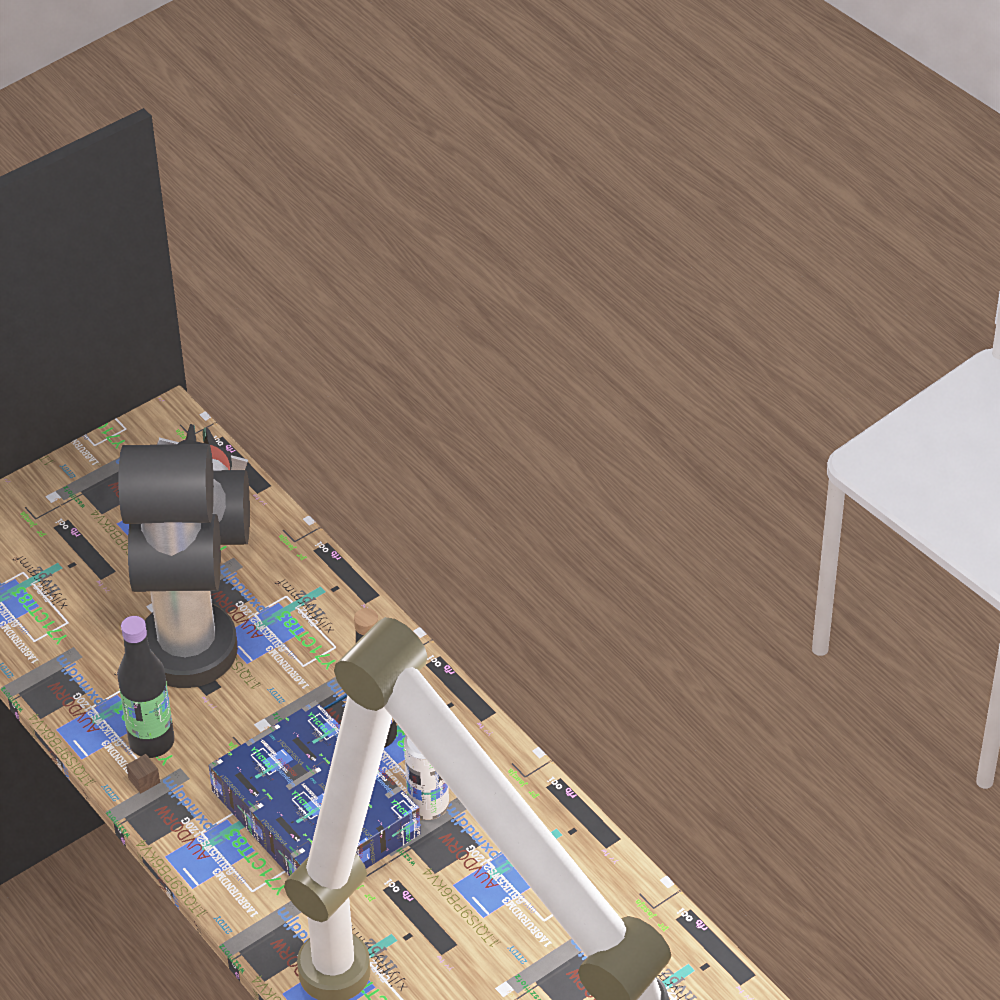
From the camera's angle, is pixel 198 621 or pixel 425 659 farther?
pixel 198 621

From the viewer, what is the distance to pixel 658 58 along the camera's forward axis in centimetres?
616.9

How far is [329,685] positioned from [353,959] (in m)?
0.46

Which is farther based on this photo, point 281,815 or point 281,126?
point 281,126

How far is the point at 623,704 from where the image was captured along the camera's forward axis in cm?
500.3

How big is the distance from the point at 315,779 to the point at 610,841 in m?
0.38

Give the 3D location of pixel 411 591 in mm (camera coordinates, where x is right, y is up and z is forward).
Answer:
(-155, -160, 5180)

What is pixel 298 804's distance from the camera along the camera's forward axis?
12.210 ft

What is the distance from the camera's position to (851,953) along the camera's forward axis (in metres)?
4.66

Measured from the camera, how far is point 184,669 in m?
3.90

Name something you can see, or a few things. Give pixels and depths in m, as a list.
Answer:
- bottle (144, 693): 3.751 m

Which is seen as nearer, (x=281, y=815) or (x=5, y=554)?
(x=281, y=815)

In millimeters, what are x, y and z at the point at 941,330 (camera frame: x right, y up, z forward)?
(835, 321, 5607)

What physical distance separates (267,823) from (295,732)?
5.78 inches

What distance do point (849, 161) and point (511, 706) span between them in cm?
154.8

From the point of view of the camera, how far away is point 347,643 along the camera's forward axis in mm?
3974

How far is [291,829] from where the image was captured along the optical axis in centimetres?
369.6

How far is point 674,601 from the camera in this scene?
5157mm
